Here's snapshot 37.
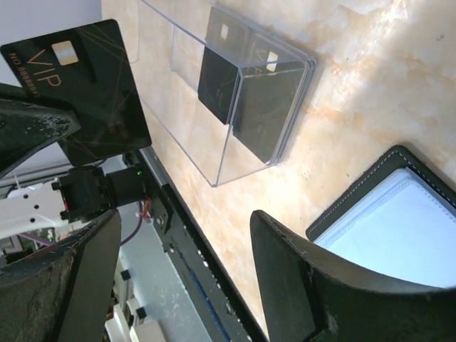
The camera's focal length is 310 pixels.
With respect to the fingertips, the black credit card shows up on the left side of the frame.
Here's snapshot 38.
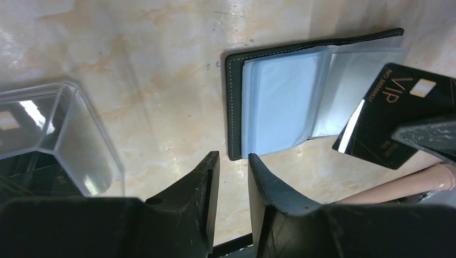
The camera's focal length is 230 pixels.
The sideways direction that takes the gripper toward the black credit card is right.
